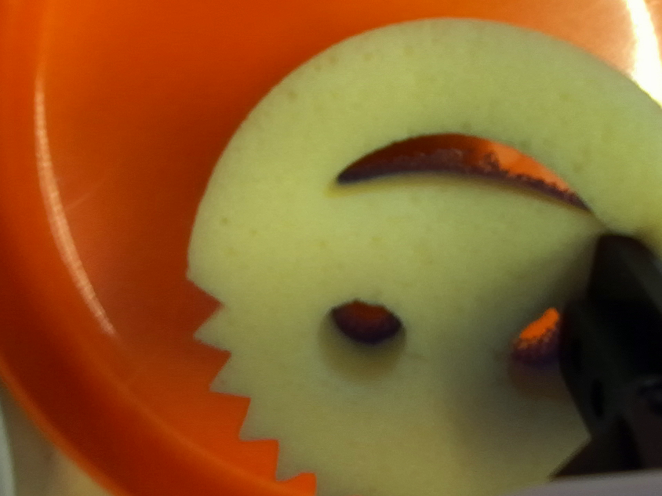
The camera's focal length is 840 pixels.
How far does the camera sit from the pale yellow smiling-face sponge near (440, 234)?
0.149 m

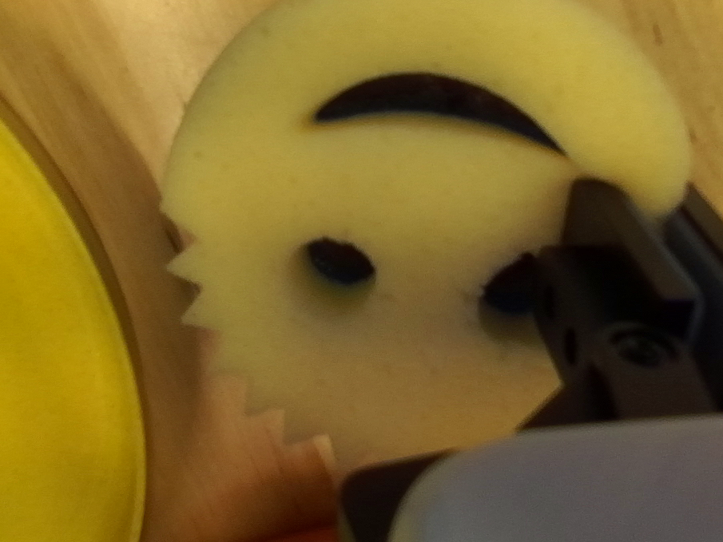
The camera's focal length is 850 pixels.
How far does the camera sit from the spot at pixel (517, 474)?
0.076 m

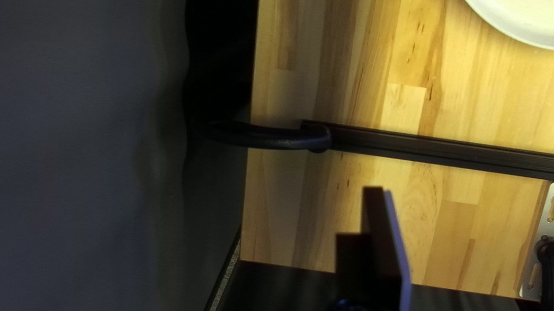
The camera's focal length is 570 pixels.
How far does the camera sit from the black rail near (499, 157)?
0.501 m

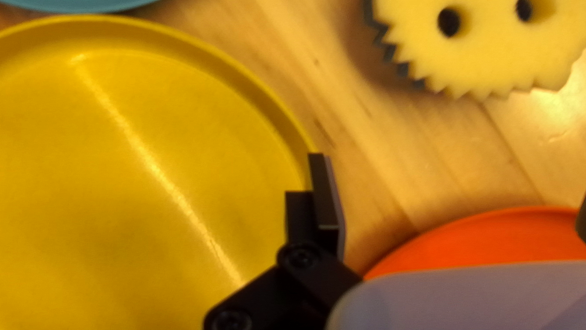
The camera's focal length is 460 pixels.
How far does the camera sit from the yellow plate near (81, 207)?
0.264 m

